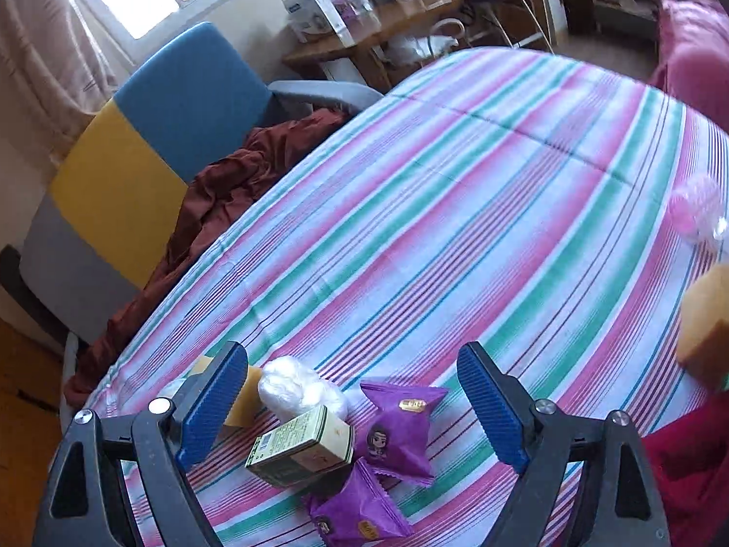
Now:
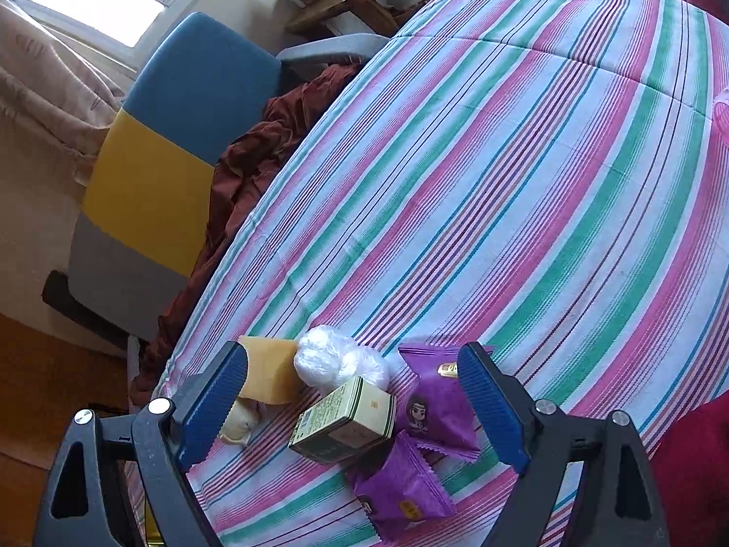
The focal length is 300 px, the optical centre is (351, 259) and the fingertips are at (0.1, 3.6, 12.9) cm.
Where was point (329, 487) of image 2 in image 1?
[279, 510]
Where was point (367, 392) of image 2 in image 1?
[330, 420]
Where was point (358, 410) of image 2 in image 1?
[323, 435]
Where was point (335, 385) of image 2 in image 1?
[297, 412]
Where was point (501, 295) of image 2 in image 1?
[456, 346]
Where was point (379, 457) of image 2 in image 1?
[337, 481]
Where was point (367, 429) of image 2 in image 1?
[330, 453]
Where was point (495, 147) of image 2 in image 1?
[466, 217]
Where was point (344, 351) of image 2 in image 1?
[308, 382]
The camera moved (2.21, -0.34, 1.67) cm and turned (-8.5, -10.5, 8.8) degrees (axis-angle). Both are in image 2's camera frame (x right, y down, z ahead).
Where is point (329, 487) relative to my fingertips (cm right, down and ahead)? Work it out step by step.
Match in image 1: (279, 510)
Lens distortion: too large to triangulate
Depth ≈ 17.6 cm
Right of the camera ≈ -1.6 cm
Down from the camera ≈ 17.1 cm
From the fingertips = (right, down, depth) - fingertips = (-1.6, 17.1, 17.6) - (0.1, 3.6, 12.9) = (-1.7, 13.5, 4.7) cm
Would closing now pinch that exact spot? no
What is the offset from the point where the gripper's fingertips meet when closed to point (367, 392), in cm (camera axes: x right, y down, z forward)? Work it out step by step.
Match in image 1: (330, 420)
Lens distortion: large, but it mostly cancels out here
Corrected for the turn = (330, 420) rotated by (8.5, 10.5, -8.8) degrees = (405, 365)
Disparity in x = 405 - 367 = 38 px
Pixels from centre = 405 - 351 = 54 px
Depth = (focal length · move right - pixels from centre · move ahead) / disparity = (300 · 2.21 - 54 · 1.67) / 38 = (663 - 90.18) / 38 = 572.82 / 38 = 15.1 cm
Right of the camera ≈ 0.9 cm
Down from the camera ≈ 7.2 cm
From the fingertips = (right, down, depth) - fingertips = (0.9, 7.2, 15.1) - (0.1, 3.6, 12.9) = (0.8, 3.6, 2.2) cm
Would closing now pinch that exact spot? no
